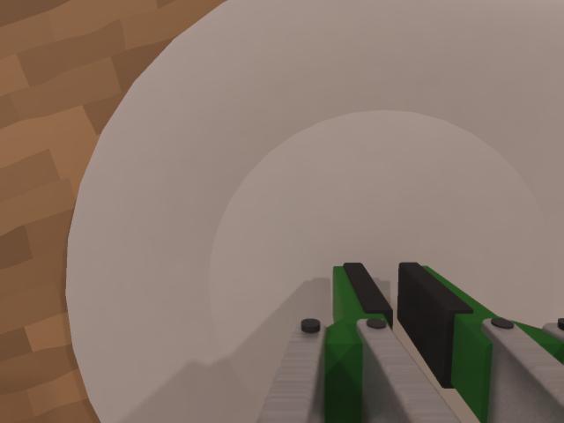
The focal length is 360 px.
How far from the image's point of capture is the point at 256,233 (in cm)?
15.5

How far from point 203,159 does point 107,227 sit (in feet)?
0.153

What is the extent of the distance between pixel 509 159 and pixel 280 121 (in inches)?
3.81

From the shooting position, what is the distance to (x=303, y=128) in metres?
0.151

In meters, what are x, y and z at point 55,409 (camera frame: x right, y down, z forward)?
(-0.103, 0.090, 0.166)

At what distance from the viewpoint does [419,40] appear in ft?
0.464

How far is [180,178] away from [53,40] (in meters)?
0.082

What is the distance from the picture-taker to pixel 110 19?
15.3 cm

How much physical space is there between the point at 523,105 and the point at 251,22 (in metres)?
0.112

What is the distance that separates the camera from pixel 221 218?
0.507 ft

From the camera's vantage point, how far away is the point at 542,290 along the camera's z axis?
6.11 inches

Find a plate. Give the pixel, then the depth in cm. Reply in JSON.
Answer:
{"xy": [311, 187], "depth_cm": 15.3}

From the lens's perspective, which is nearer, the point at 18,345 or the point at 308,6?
the point at 308,6

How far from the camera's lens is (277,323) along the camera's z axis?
157 millimetres

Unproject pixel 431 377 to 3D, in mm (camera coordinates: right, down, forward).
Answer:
(65, 72, 158)

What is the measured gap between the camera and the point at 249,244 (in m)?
0.155
